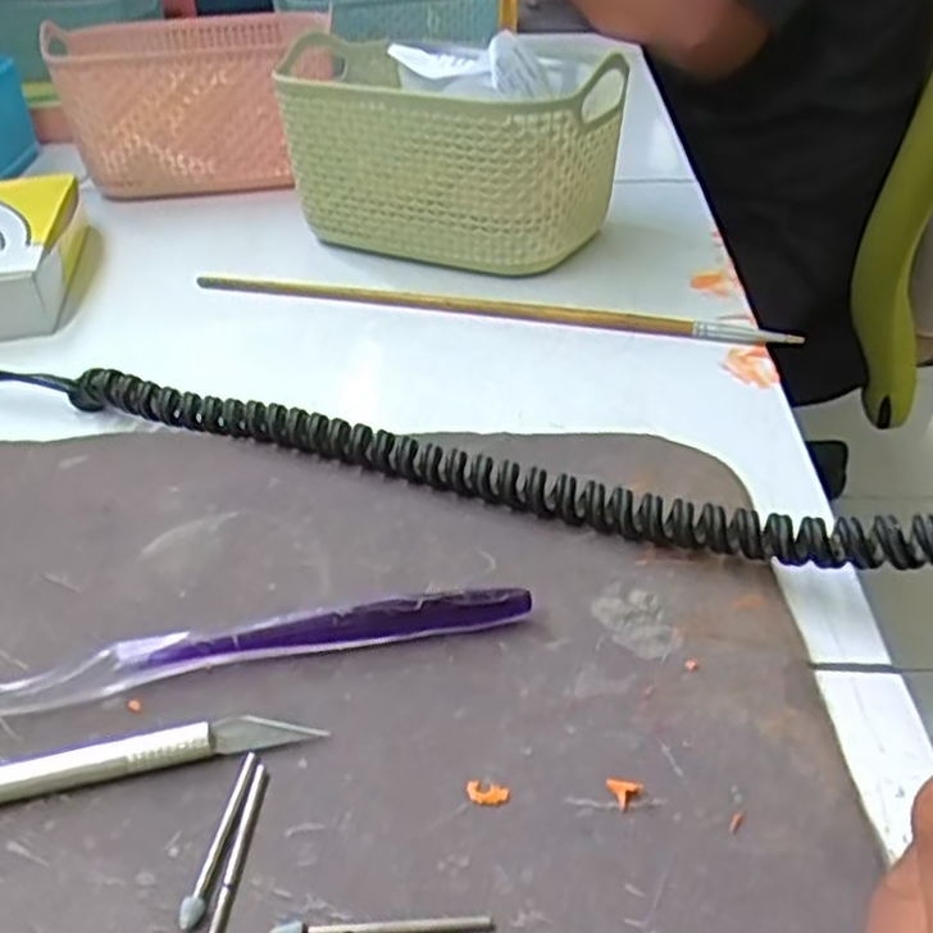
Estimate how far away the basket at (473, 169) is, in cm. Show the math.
Edges: (278, 108), (621, 134)
Physical size parallel to the image plane ≈ 17.9 cm
Size in pixels = √((621 − 278)² + (134 − 108)²) = 344 px
Focal length ≈ 930 px
Distance from the camera = focal length × physical size ÷ size in pixels = 930 × 17.9 ÷ 344 = 48.4 cm
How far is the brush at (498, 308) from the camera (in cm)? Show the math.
Edges: (196, 285), (804, 338)
Physical size parallel to the image plane ≈ 27.3 cm
Size in pixels = √((804 − 196)² + (338 − 285)²) = 610 px
Distance from the camera = focal length × physical size ÷ size in pixels = 930 × 27.3 ÷ 610 = 41.6 cm
